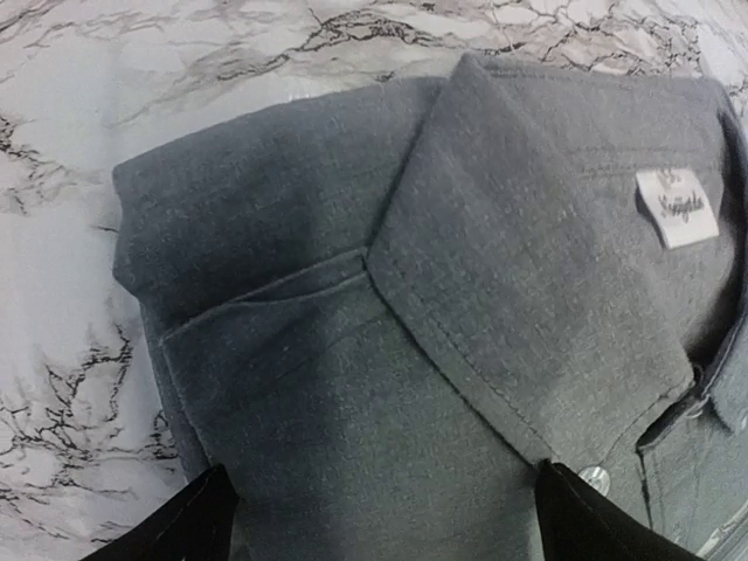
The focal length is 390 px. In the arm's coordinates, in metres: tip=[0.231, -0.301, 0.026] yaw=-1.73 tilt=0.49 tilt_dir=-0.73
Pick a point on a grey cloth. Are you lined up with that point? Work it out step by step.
Grey cloth: at (411, 292)
Going straight down, the gripper lands at: (385, 493)
Error right in the image ≈ 0.004 m
Error up in the image ≈ 0.052 m
Image right, in the arm's axes = (cos(yaw), sin(yaw)) = (cos(-1.73), sin(-1.73)) = (-0.159, -0.987)
Image up, in the arm's axes = (-sin(yaw), cos(yaw)) = (0.987, -0.159)
Move = error right × image right + error up × image up = 0.004 × (-0.159, -0.987) + 0.052 × (0.987, -0.159) = (0.051, -0.012) m
Goal = tip + move = (0.231, -0.301) + (0.051, -0.012) = (0.282, -0.313) m
Length of the move = √(0.051² + (-0.012)²) = 0.052 m
Lined up (within 0.02 m)? 0.052 ≥ 0.02, so no
